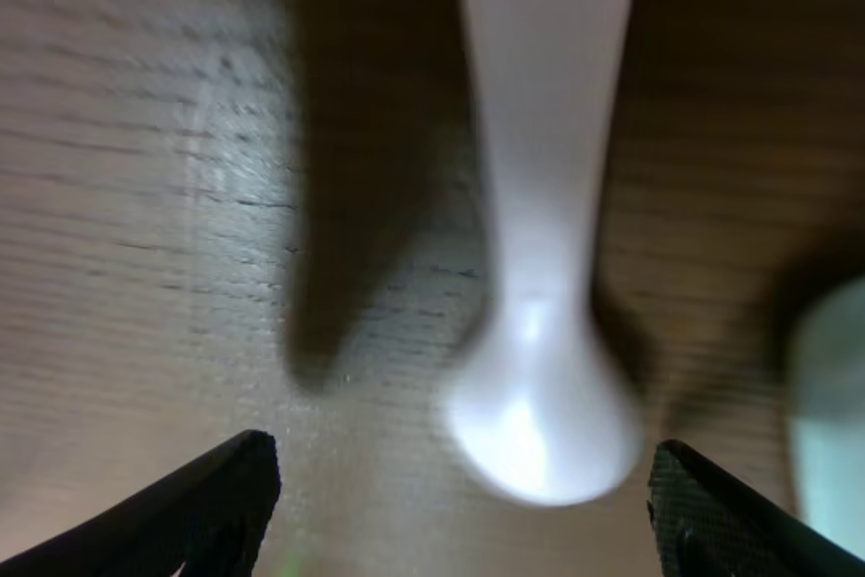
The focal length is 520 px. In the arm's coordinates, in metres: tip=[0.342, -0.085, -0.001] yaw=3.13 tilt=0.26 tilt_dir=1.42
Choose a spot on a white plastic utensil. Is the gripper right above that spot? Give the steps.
White plastic utensil: at (545, 425)
Going straight down, the gripper lands at: (460, 432)
Error right in the image ~ 0.016 m
Error up in the image ~ 0.005 m
Image right, in the arm's axes = (cos(yaw), sin(yaw)) = (cos(3.13), sin(3.13)) = (-1.000, 0.012)
Image up, in the arm's axes = (-sin(yaw), cos(yaw)) = (-0.012, -1.000)
Move = error right * image right + error up * image up = 0.016 * (-1.000, 0.012) + 0.005 * (-0.012, -1.000) = (-0.016, -0.005) m
Target = tip + move = (0.342, -0.085) + (-0.016, -0.005) = (0.326, -0.090) m
Distance to move = sqrt((-0.016)**2 + (-0.005)**2) = 0.017 m
Lined up (within 0.02 m)? 0.017 < 0.02, so yes
